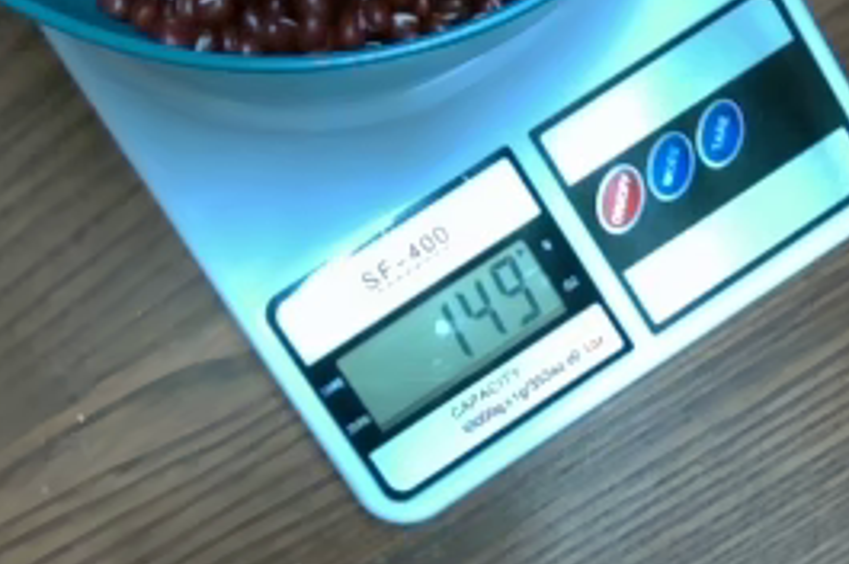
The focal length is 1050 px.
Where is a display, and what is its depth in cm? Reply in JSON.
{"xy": [494, 306], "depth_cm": 24.7}
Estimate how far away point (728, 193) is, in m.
0.250
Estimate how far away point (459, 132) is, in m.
0.240
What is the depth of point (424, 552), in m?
0.263
